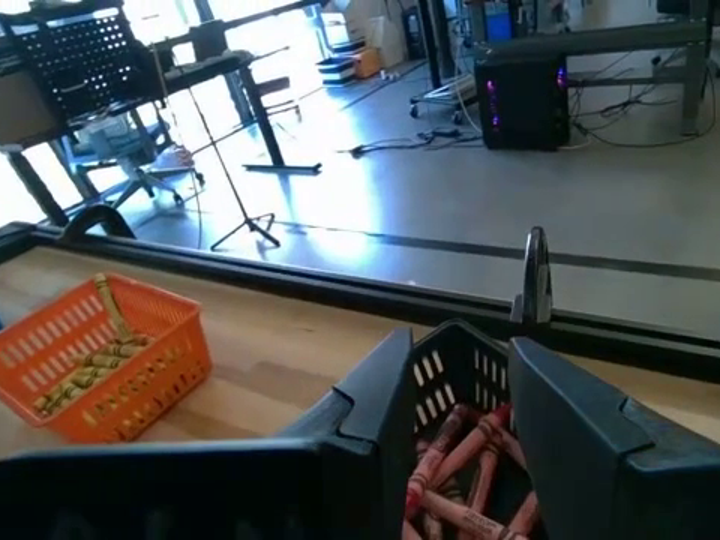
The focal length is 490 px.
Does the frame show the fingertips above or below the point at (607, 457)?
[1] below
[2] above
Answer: [2] above
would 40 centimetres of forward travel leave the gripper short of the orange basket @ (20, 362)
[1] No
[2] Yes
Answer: [1] No
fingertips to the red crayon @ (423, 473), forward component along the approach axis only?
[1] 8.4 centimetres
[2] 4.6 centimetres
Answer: [1] 8.4 centimetres
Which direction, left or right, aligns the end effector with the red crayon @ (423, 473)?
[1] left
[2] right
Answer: [1] left
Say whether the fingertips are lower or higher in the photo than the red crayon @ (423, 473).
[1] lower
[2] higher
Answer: [2] higher
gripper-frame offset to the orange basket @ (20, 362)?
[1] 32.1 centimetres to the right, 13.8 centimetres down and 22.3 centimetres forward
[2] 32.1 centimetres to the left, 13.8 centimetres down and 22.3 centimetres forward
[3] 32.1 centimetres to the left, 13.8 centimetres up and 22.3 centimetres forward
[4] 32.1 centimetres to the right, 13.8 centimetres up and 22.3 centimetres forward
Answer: [2] 32.1 centimetres to the left, 13.8 centimetres down and 22.3 centimetres forward
